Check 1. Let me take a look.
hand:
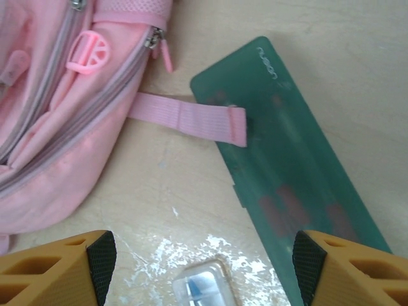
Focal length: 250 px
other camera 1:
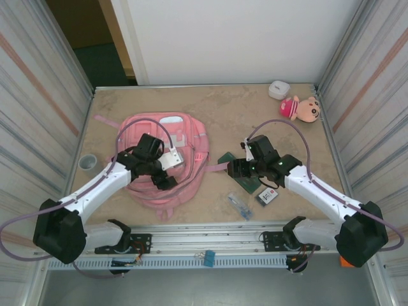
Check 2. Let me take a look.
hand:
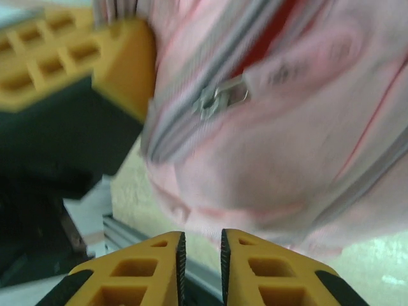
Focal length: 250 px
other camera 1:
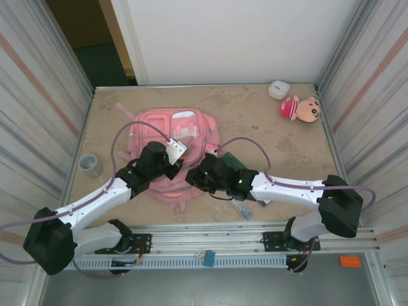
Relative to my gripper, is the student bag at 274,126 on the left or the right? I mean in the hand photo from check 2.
right
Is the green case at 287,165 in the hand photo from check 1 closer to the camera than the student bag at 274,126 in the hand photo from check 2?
No
